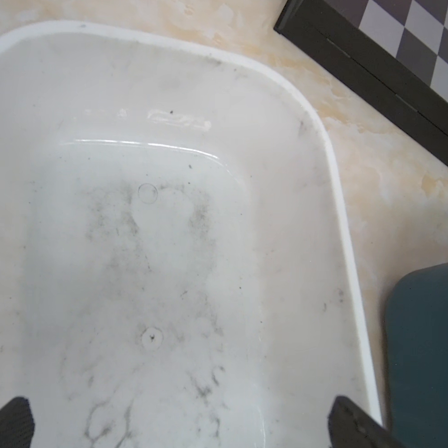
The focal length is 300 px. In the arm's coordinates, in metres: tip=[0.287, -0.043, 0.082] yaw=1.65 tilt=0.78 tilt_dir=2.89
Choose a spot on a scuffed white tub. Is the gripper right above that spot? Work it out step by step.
Scuffed white tub: at (139, 286)
Going straight down, the gripper lands at: (141, 379)
Gap right in the image ~ -0.003 m
Gap up in the image ~ 0.045 m
Image right, in the arm's axes = (cos(yaw), sin(yaw)) = (cos(1.65), sin(1.65)) = (-0.079, 0.997)
Image up, in the arm's axes = (-sin(yaw), cos(yaw)) = (-0.997, -0.079)
Move = gap right * image right + gap up * image up = -0.003 * (-0.079, 0.997) + 0.045 * (-0.997, -0.079) = (-0.045, -0.007) m
Target = tip + move = (0.287, -0.043) + (-0.045, -0.007) = (0.242, -0.050) m
Length of the move = sqrt((-0.045)**2 + (-0.007)**2) = 0.046 m
Lined up (within 0.02 m)? 0.046 >= 0.02, so no
